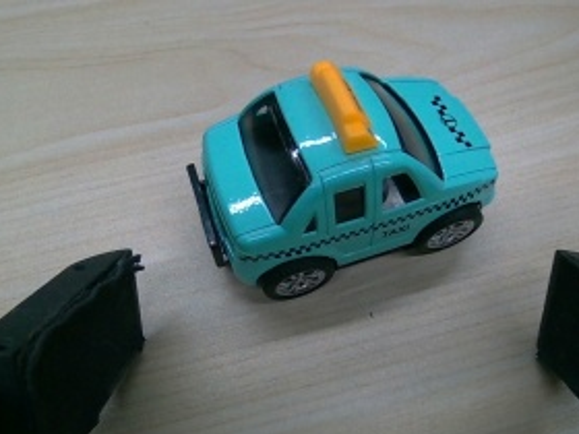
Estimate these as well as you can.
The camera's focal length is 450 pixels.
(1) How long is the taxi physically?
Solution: about 6.4 centimeters
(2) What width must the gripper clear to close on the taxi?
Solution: about 3.7 centimeters
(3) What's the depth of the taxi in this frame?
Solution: about 8.3 centimeters
